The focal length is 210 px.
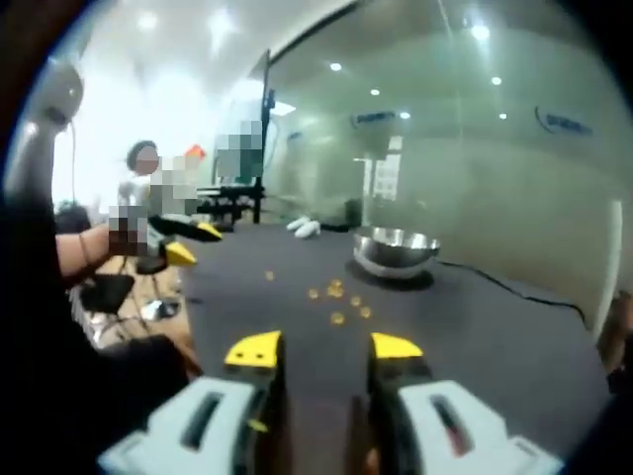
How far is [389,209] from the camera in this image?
0.818 metres

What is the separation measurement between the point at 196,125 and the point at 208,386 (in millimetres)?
3664

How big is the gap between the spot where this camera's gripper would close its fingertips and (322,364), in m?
0.097

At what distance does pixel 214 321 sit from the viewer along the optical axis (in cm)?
23.1

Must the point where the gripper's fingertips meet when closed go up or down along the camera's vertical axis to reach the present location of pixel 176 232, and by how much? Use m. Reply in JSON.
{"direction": "up", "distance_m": 0.070}

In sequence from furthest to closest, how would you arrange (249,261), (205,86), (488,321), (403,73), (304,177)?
1. (205,86)
2. (304,177)
3. (403,73)
4. (249,261)
5. (488,321)

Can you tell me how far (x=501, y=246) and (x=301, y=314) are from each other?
626 millimetres

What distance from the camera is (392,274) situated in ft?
1.233

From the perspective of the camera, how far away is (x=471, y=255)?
22.33 inches

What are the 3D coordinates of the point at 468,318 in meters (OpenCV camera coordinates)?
(0.241, 0.132, 0.271)

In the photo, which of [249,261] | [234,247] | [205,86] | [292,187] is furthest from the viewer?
[205,86]

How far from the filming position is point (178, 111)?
226.4cm

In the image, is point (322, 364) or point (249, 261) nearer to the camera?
point (322, 364)

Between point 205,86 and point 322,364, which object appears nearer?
point 322,364

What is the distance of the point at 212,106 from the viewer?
243.1 cm

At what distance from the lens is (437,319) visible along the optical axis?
27.6cm

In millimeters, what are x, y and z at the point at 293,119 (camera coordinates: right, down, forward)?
(-223, -849, 1278)

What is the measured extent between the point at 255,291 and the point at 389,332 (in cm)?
21.8

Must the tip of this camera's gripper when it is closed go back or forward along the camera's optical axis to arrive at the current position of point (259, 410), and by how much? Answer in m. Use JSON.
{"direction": "back", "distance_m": 0.084}

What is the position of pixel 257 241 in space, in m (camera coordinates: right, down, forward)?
(-0.211, 0.007, 0.630)

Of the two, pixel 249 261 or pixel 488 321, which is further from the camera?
pixel 249 261

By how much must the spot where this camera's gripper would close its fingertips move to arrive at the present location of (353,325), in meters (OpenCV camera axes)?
(0.028, 0.060, 0.136)

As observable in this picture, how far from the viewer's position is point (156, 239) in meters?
0.241

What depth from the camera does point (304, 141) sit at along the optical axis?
3.943ft

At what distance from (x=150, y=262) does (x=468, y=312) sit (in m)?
0.519

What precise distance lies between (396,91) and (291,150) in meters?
0.842

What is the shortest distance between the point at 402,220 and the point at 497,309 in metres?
0.535
